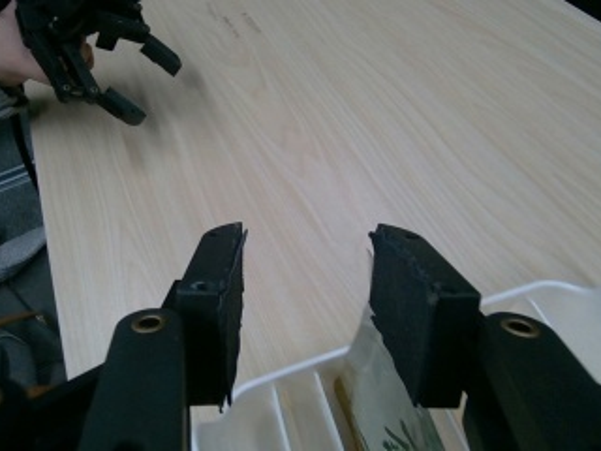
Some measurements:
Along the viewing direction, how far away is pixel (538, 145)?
14.6 in or so.
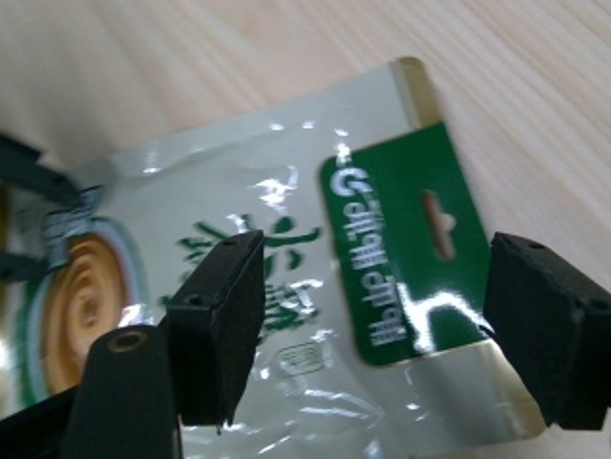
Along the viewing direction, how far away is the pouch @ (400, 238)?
5.7 in or so.
